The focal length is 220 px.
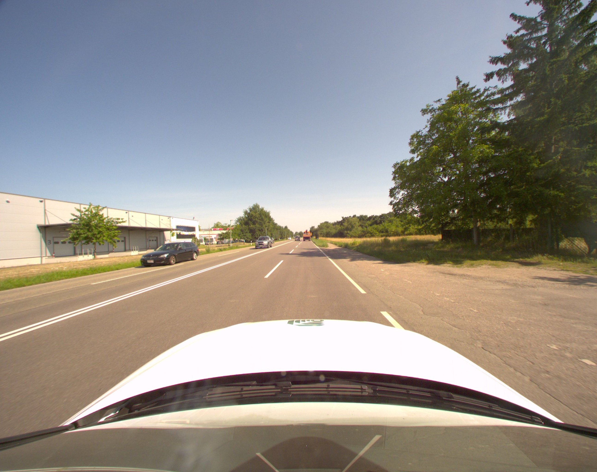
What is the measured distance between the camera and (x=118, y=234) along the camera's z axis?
933 inches

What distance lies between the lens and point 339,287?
658cm

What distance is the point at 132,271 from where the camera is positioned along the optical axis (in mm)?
11950

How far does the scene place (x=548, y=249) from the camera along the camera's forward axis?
12.2 meters

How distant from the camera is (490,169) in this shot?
14.4 meters

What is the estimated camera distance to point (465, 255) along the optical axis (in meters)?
12.9

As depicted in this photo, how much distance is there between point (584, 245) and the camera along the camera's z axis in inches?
464

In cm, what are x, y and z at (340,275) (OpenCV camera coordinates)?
(148, 156, 861)

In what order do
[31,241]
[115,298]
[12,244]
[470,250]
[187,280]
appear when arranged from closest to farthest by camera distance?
[115,298], [187,280], [470,250], [12,244], [31,241]

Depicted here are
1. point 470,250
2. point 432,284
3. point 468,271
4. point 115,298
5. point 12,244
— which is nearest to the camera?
point 115,298

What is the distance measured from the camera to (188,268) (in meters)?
11.8

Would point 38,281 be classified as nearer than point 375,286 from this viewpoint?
No

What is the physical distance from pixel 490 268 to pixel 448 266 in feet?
5.12

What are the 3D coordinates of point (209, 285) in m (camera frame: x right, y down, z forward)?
(-2.98, 1.62, 7.16)

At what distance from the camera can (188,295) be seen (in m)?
5.97

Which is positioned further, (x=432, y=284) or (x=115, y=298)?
(x=432, y=284)

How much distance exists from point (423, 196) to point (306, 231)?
59366mm

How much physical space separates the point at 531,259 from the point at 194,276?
15.3 meters

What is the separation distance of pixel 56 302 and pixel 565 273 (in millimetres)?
15703

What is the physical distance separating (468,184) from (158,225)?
211ft

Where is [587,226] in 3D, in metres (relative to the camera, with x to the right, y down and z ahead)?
(13.62, -0.40, 10.67)

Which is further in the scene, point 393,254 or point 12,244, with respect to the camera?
point 12,244

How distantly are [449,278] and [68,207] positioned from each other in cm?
5128
